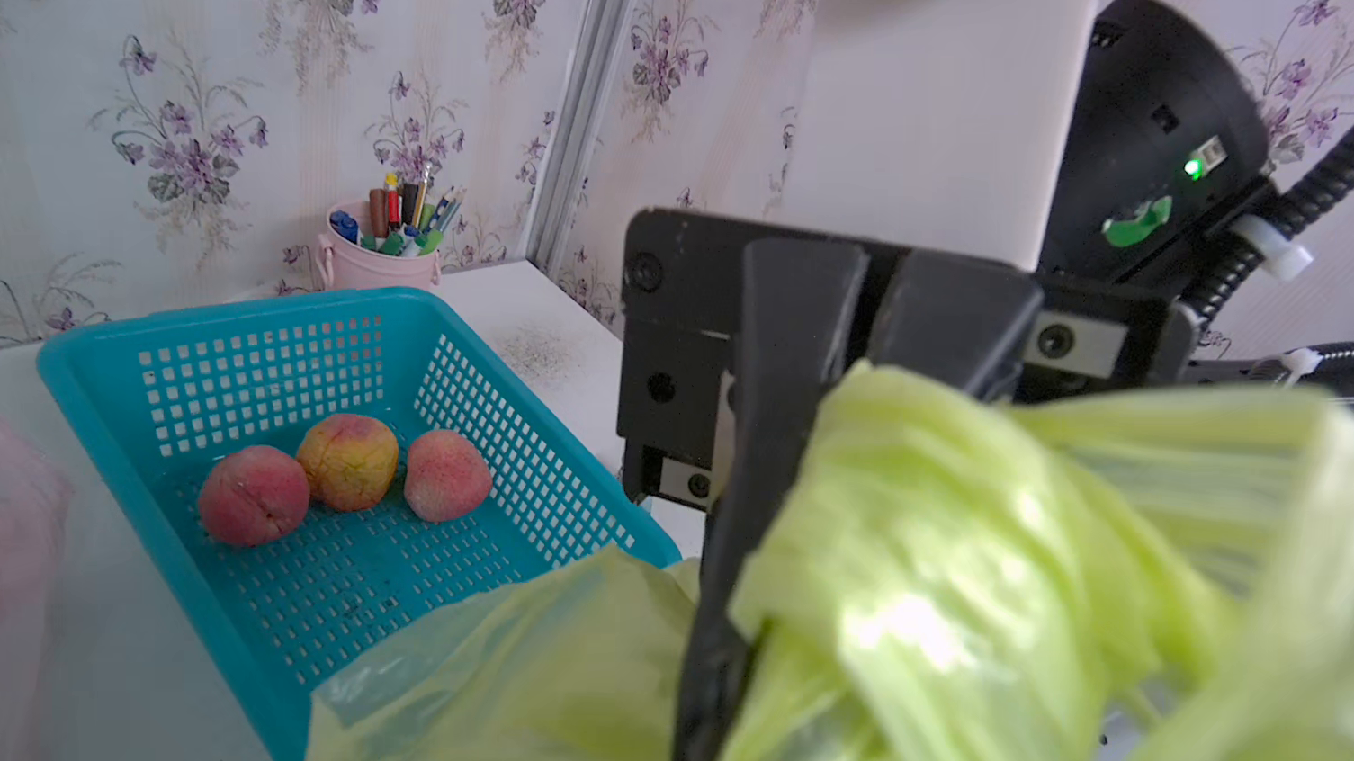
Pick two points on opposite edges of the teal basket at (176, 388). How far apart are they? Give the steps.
Physical span ≈ 26.5 cm
Edges: (161, 573), (505, 365)
Apparent span = √((505 - 161)² + (573 - 365)²) = 402 px
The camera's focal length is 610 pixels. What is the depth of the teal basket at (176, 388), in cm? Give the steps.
Distance = focal length × physical span / apparent span = 610 × 26.5 / 402 = 40.2 cm
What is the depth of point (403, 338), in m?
0.54
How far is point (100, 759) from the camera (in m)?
0.32
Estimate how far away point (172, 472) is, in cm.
43.8
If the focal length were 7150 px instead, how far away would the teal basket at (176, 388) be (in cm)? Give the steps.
Distance = focal length × physical span / apparent span = 7150 × 26.5 / 402 = 471.3 cm
